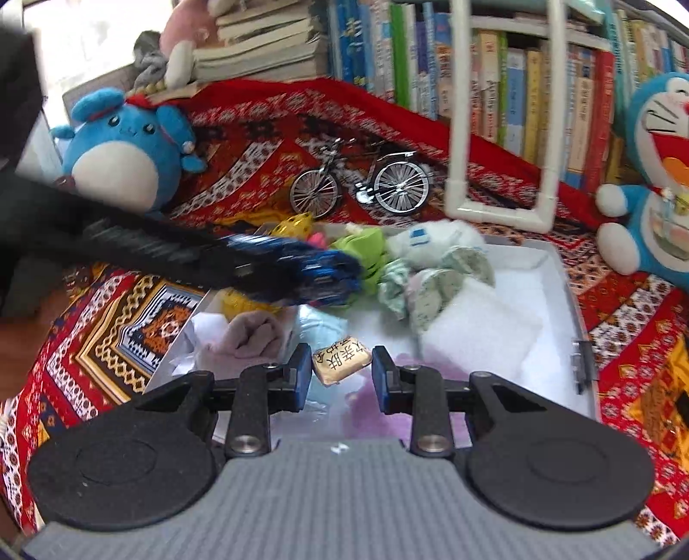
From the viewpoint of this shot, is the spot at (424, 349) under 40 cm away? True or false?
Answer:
true
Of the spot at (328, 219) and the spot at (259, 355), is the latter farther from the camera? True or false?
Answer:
false
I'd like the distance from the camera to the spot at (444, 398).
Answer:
7.8 cm
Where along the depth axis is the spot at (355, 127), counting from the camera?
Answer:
37.3 cm
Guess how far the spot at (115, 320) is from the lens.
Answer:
29.5 cm
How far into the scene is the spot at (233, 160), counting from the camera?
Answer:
44.1 cm
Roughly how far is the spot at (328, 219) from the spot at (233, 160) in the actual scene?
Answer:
18.3 cm
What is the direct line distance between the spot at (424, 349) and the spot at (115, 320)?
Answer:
32.4 cm
